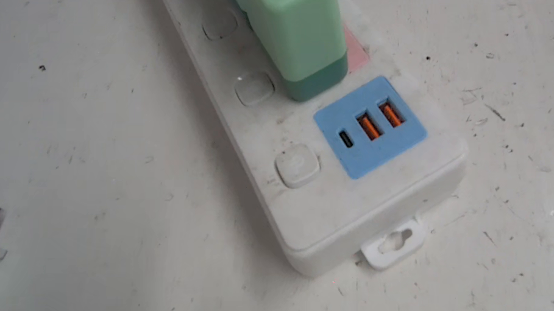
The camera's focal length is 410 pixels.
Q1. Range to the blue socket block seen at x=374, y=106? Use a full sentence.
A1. In this image, the depth of the blue socket block seen at x=374, y=106 is roughly 16.3 cm.

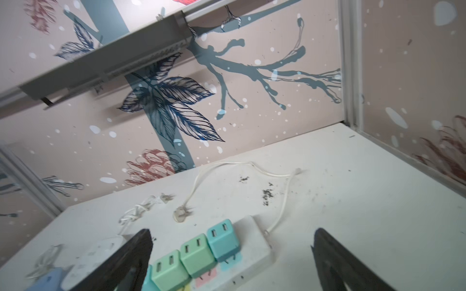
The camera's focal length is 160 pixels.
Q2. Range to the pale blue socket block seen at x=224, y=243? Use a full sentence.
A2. In this image, the depth of the pale blue socket block seen at x=224, y=243 is roughly 24.1 cm.

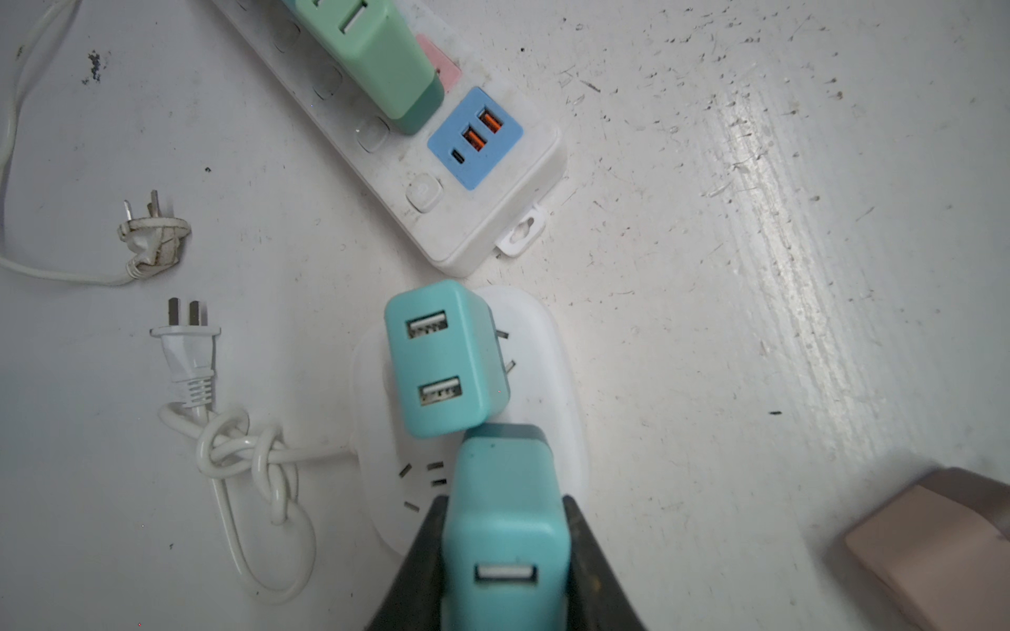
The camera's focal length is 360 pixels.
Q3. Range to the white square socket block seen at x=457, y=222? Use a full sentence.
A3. In this image, the depth of the white square socket block seen at x=457, y=222 is roughly 15.5 cm.

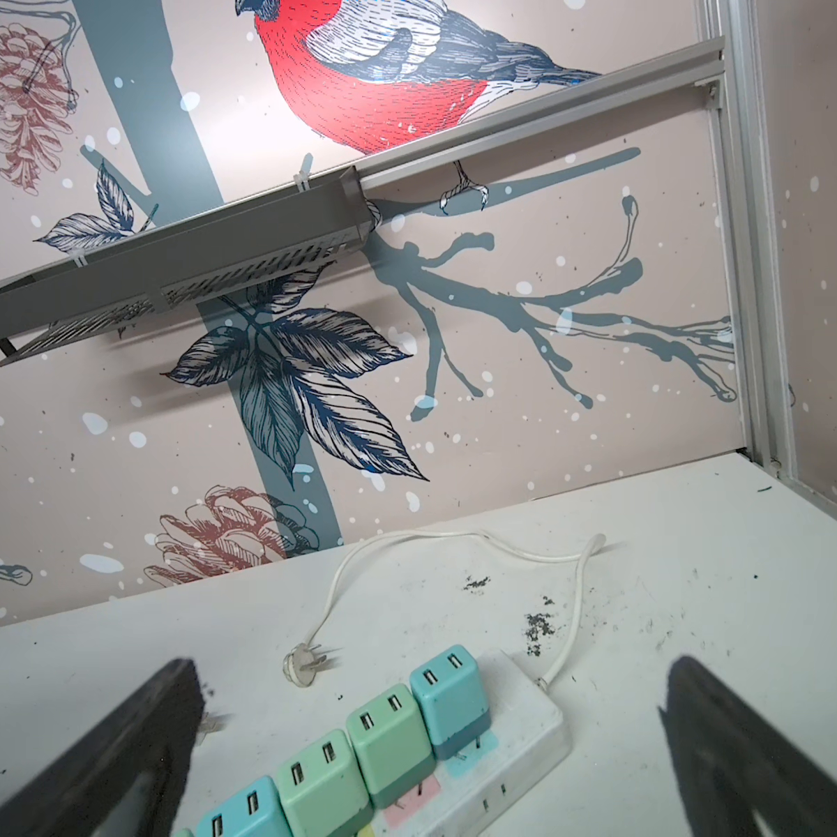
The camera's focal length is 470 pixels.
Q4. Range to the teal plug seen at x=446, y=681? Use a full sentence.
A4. In this image, the depth of the teal plug seen at x=446, y=681 is roughly 28.4 cm.

